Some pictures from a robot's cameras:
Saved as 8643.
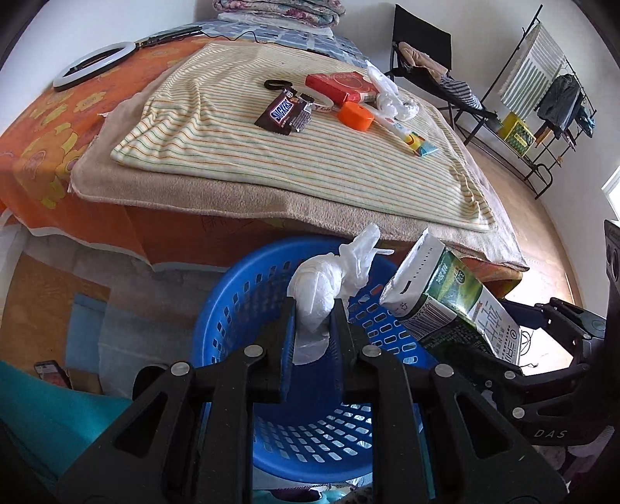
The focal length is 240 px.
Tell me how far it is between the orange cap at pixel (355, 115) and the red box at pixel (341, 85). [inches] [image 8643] About 3 inches.
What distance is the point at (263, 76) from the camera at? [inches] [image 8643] About 12 inches.
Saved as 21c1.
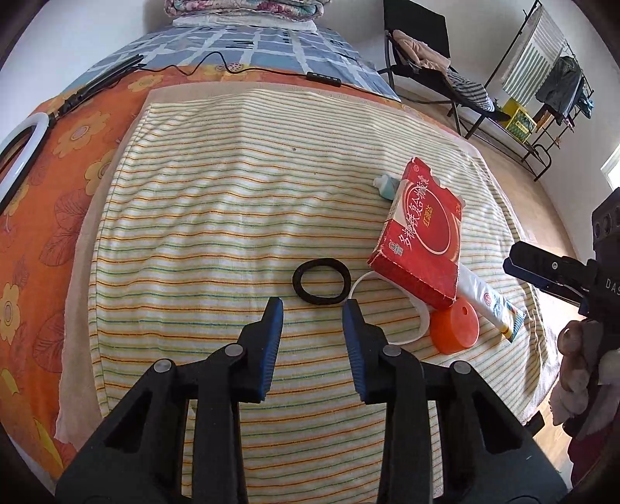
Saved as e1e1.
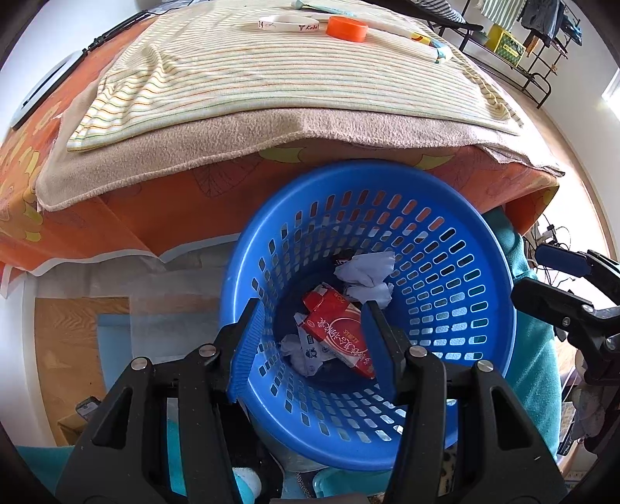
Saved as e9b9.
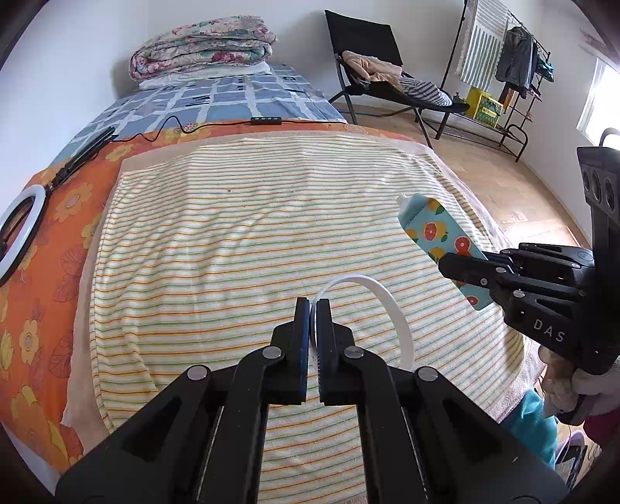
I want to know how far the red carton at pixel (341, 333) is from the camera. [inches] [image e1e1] About 12 inches.
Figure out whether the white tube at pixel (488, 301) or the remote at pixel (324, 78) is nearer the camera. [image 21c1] The white tube.
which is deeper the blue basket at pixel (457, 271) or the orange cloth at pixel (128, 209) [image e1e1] The blue basket.
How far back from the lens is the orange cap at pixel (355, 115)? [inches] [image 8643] About 11 inches.
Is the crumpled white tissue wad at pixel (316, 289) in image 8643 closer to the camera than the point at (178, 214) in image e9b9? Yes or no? Yes.
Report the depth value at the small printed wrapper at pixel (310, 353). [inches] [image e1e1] About 13 inches.
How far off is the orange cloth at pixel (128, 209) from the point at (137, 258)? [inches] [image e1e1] About 11 inches.
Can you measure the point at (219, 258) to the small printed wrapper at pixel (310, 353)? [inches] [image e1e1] About 9 inches.
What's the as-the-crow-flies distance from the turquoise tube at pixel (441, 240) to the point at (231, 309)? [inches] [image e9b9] About 7 inches.
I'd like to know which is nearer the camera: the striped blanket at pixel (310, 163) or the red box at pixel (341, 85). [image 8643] The striped blanket.
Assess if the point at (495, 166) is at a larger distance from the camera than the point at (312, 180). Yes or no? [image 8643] Yes.
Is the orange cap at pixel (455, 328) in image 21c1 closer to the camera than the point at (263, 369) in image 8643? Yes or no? No.
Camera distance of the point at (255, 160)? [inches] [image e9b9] About 13 inches.
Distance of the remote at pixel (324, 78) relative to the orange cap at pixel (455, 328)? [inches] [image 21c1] About 18 inches.
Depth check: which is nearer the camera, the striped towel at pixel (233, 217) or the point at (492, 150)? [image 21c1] The striped towel at pixel (233, 217).
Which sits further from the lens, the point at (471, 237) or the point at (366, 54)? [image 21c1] The point at (366, 54).
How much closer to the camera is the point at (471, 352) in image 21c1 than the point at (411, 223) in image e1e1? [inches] 3 inches.
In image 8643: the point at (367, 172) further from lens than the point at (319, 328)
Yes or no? Yes.
